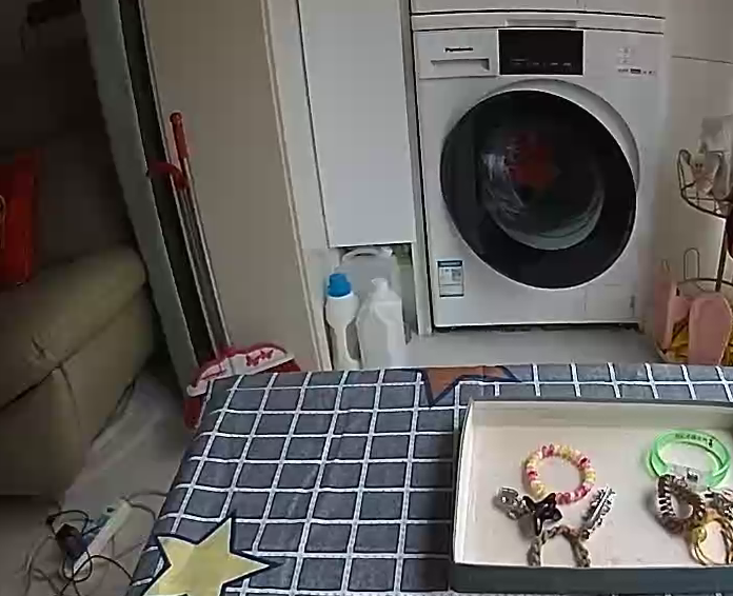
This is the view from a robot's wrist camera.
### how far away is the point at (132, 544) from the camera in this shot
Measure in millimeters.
Roughly 1277 millimeters.

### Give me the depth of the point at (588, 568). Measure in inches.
Roughly 16.7 inches.

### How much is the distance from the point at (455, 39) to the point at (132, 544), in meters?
Roughly 1.341 meters.

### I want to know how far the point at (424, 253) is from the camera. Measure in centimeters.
Roughly 174.9 centimeters.

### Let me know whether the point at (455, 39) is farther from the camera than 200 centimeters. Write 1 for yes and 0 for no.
0

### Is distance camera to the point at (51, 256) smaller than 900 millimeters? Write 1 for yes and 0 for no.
0

